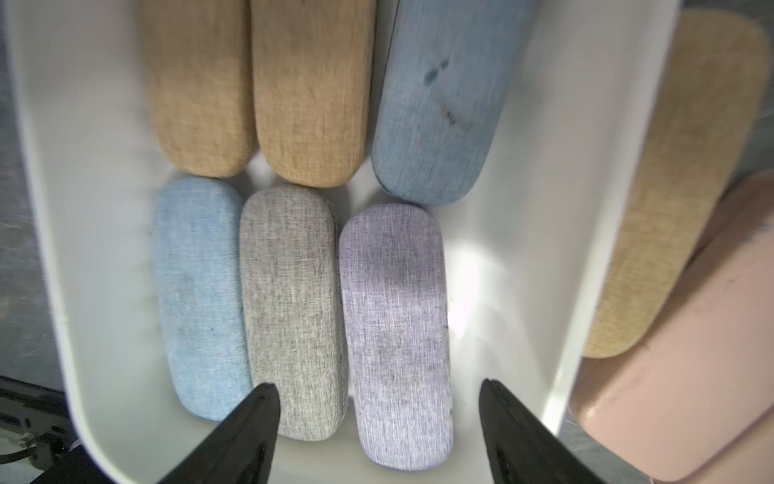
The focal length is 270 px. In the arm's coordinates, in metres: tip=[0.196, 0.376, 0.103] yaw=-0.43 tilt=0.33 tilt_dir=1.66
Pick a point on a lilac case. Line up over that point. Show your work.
Lilac case: at (396, 327)
Going straight down, the gripper lands at: (398, 321)
Gap right in the image ≈ -0.001 m
Gap up in the image ≈ -0.004 m
Image right, in the arm's axes = (cos(yaw), sin(yaw)) = (cos(-0.43), sin(-0.43)) = (0.909, -0.417)
Image up, in the arm's axes = (-sin(yaw), cos(yaw)) = (0.417, 0.909)
Move = gap right × image right + gap up × image up = -0.001 × (0.909, -0.417) + (-0.004) × (0.417, 0.909) = (-0.003, -0.003) m
New position = tip + move = (0.196, 0.376) + (-0.003, -0.003) = (0.193, 0.373) m
Distance to move = √((-0.003)² + (-0.003)²) = 0.004 m
Lined up already (within 0.02 m)? 0.004 < 0.02, so yes
